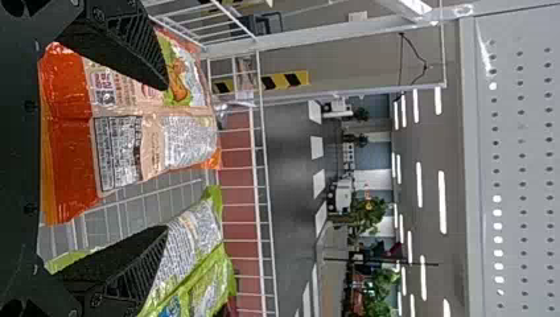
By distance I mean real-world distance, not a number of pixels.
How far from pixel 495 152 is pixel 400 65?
1700 millimetres

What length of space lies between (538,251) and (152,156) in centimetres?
42.2

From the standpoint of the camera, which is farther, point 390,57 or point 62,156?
point 390,57

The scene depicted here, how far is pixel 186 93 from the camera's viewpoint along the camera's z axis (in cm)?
28.8

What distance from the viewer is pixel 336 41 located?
6.337 feet

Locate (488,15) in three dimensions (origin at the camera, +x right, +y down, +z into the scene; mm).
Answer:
(231, -158, 315)

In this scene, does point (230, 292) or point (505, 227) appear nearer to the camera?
point (505, 227)

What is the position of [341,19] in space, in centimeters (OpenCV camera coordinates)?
(41.1, -92.8, 191.1)

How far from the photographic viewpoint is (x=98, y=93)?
0.645ft

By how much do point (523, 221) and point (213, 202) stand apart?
36.8 centimetres

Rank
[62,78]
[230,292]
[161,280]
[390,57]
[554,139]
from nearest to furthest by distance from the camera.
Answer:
[62,78], [161,280], [554,139], [230,292], [390,57]

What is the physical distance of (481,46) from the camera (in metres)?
0.318

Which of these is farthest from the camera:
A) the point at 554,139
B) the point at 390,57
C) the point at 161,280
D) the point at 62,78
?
the point at 390,57

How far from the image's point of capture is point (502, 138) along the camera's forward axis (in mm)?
319

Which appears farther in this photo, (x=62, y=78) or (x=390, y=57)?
(x=390, y=57)

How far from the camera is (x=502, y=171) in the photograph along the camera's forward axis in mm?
322

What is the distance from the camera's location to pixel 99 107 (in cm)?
19.7

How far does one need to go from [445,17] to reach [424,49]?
1718 mm

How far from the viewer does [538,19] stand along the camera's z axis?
304 mm

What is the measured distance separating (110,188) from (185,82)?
13.3 cm

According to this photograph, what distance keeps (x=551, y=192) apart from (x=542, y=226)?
4.0 centimetres

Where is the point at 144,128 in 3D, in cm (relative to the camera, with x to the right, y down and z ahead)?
(-10.9, -2.3, 22.9)

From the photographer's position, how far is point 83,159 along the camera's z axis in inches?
7.56
